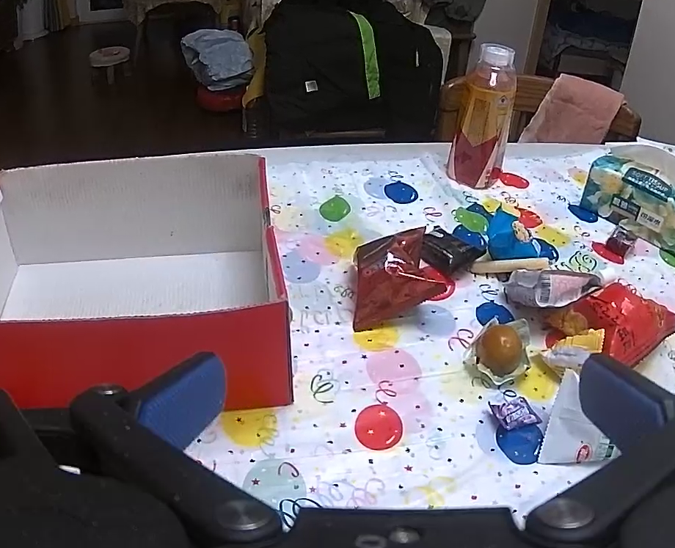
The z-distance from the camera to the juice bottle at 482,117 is 25.5 inches.
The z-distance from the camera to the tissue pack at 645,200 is 23.5 inches.
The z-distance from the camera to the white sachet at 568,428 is 14.8 inches.
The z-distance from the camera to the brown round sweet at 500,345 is 17.3 inches.
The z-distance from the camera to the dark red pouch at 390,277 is 18.7 inches.
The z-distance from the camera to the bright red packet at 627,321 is 16.7 inches.
